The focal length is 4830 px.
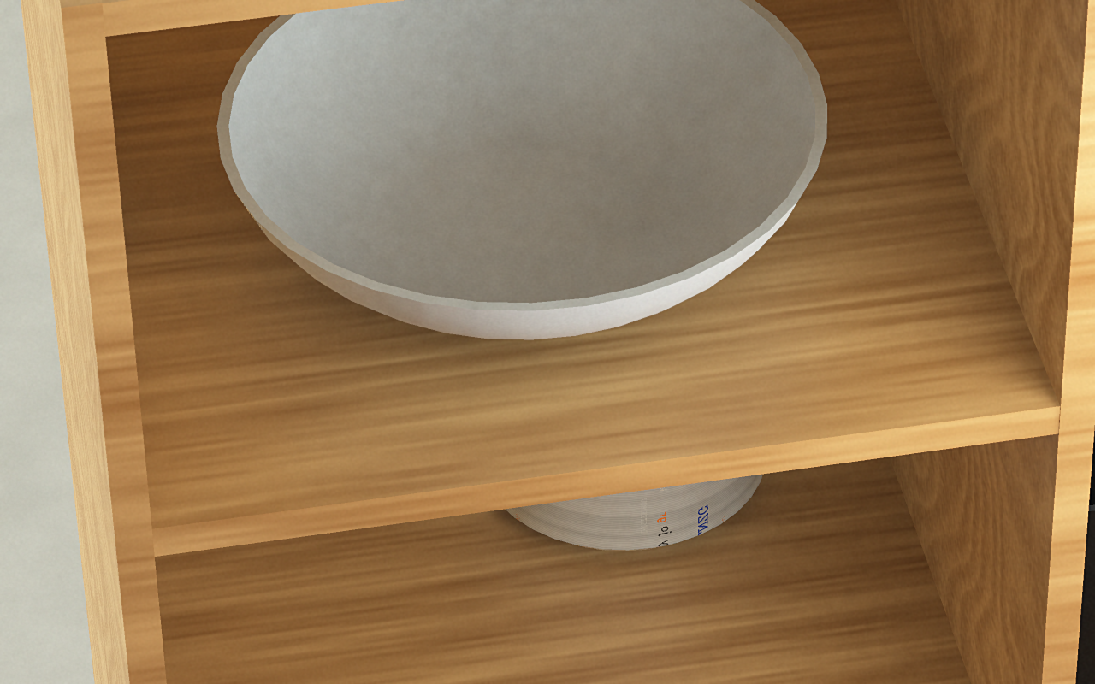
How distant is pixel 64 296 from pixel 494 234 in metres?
0.134

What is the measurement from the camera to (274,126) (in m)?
1.244

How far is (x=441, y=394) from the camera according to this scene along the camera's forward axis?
3.927 feet

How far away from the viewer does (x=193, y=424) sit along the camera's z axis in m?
1.190

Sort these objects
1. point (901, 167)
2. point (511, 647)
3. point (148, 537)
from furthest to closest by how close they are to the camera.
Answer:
point (511, 647)
point (901, 167)
point (148, 537)

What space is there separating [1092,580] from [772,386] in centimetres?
56.1

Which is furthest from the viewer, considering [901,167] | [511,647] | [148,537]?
[511,647]

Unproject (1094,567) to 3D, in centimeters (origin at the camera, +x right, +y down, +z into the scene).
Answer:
(19.6, 8.1, 173.1)

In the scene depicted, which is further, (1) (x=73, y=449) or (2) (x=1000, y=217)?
(1) (x=73, y=449)

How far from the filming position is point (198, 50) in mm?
1308

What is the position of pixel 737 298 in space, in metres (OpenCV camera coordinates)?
(0.048, -0.011, 1.223)

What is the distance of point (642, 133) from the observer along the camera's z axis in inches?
49.87

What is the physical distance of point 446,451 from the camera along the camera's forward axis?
1.181 metres

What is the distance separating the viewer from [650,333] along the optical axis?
1214 mm

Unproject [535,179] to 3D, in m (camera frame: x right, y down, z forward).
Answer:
(-0.003, -0.042, 1.256)

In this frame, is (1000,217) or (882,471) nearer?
(1000,217)

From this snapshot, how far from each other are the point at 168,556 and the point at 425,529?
74mm

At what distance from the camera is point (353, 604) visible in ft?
4.486

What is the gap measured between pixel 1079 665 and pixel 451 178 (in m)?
0.581

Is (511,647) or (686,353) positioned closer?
(686,353)

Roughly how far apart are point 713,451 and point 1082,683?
2.055 ft

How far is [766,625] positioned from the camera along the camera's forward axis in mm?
1358

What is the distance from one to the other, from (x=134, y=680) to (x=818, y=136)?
21.8cm
